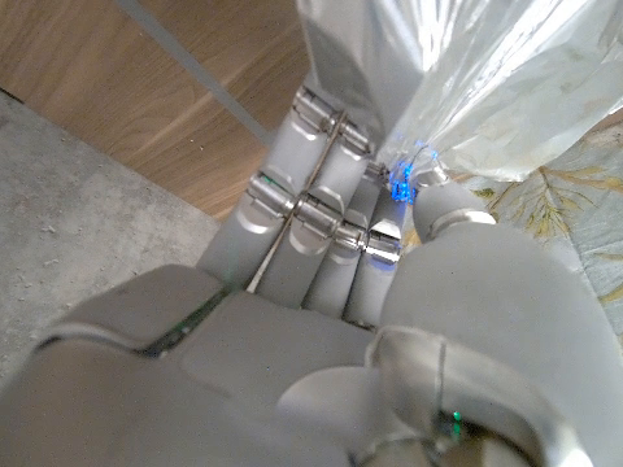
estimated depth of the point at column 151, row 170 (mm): 511
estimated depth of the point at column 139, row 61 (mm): 364
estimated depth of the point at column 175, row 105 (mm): 410
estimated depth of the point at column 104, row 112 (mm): 422
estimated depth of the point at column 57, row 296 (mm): 390
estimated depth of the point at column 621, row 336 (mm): 288
